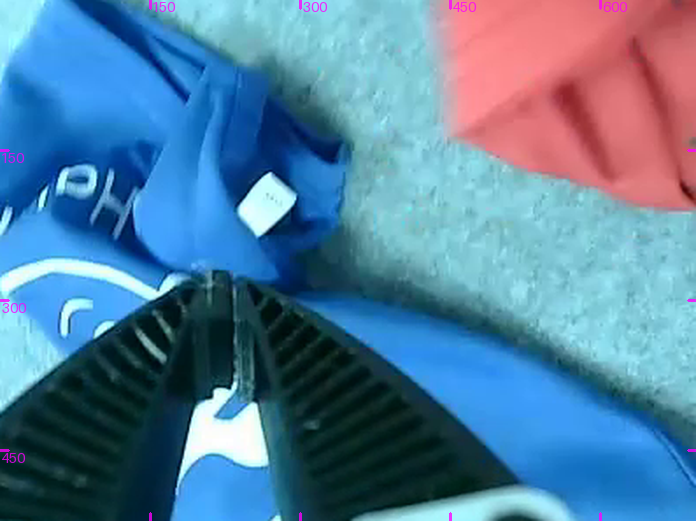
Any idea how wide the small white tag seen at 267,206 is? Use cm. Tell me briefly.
The small white tag seen at 267,206: about 1.7 centimeters.
